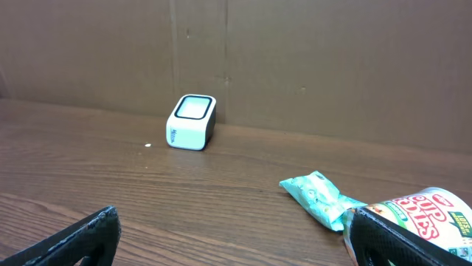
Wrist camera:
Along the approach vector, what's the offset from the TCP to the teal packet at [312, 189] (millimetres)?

216 millimetres

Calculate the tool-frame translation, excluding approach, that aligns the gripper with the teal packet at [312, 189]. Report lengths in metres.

0.115 metres right; 0.153 metres down

